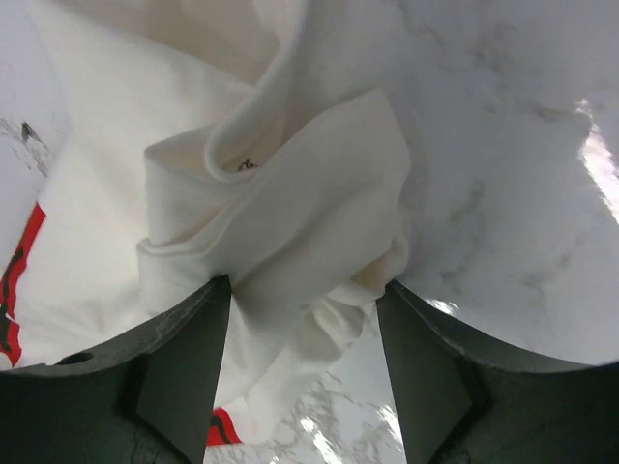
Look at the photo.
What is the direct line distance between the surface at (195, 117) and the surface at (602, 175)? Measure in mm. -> about 140 mm
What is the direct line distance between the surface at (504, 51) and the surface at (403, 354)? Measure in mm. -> about 90 mm
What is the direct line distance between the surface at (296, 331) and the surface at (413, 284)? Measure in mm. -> about 52 mm
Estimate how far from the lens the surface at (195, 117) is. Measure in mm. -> about 153 mm
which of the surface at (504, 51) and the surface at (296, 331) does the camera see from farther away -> the surface at (296, 331)
